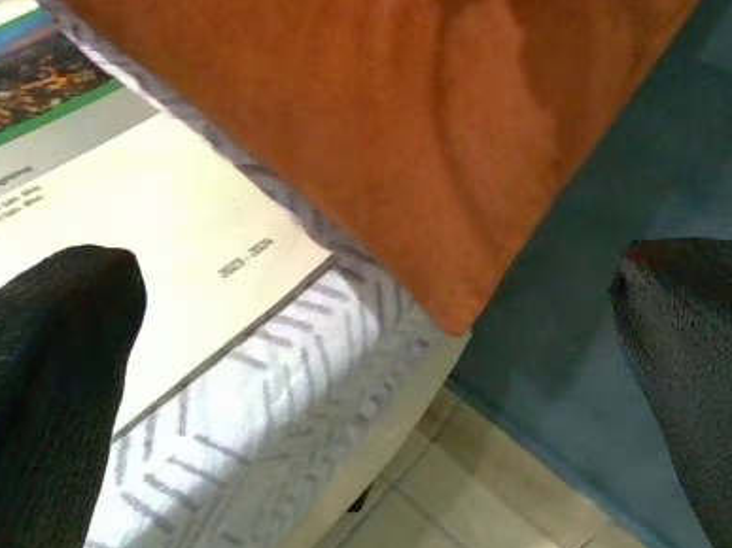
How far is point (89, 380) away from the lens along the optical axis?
82mm

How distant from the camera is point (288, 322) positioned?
39.7 centimetres

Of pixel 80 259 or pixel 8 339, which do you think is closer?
pixel 8 339

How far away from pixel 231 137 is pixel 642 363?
355 millimetres

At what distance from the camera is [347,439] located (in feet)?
1.618

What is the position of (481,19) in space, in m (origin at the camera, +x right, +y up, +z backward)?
(0.053, 0.118, -0.349)

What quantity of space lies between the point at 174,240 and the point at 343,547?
531 mm

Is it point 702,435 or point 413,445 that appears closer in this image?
point 702,435

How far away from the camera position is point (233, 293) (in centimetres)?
38.9

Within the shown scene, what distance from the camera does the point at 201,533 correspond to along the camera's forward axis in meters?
0.368

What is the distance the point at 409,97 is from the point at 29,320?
306 mm

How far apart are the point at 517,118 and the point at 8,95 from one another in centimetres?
29.0

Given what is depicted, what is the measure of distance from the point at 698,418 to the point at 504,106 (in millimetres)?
284

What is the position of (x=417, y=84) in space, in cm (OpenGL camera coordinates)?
(2.4, 9.0, -36.0)

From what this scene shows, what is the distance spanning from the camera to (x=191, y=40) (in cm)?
41.0

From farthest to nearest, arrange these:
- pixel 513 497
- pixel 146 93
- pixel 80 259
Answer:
pixel 513 497 > pixel 146 93 > pixel 80 259

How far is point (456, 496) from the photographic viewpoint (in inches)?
34.77

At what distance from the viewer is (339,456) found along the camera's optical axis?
1.655 feet

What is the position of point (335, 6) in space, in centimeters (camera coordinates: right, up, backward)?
(-1.5, 13.1, -36.5)

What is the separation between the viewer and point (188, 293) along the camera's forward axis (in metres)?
0.380

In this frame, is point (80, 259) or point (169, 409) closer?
point (80, 259)

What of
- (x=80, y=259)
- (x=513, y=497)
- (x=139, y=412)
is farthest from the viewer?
(x=513, y=497)
